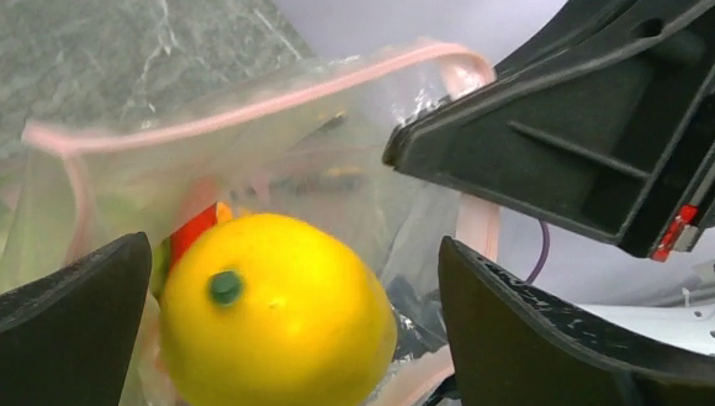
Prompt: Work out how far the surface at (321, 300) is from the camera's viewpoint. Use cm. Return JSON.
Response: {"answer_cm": 14.5}

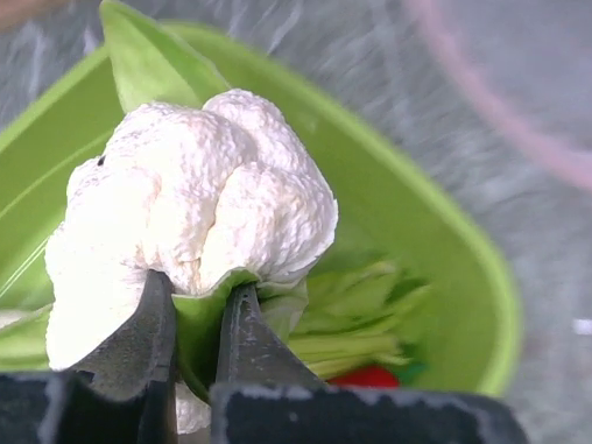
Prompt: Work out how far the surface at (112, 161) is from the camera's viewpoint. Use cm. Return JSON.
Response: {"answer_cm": 14.0}

